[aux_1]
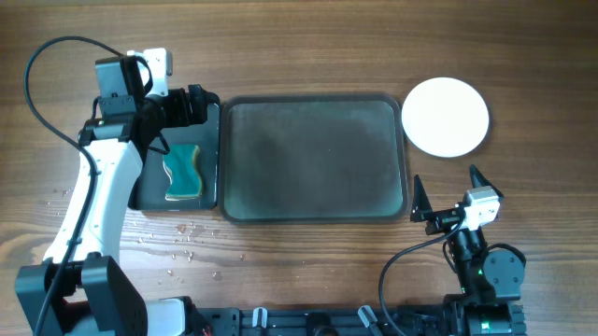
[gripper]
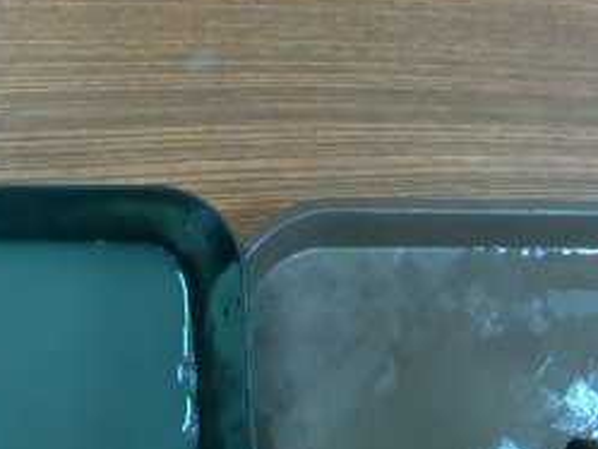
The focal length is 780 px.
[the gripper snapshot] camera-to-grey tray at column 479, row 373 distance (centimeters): 28.9
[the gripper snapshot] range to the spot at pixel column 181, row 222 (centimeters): 24.2
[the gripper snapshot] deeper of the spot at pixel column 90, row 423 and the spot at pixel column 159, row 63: spot at pixel column 159, row 63
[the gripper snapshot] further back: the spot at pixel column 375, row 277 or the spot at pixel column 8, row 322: spot at pixel column 375, row 277
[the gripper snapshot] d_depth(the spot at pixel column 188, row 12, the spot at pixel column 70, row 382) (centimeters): 5.0
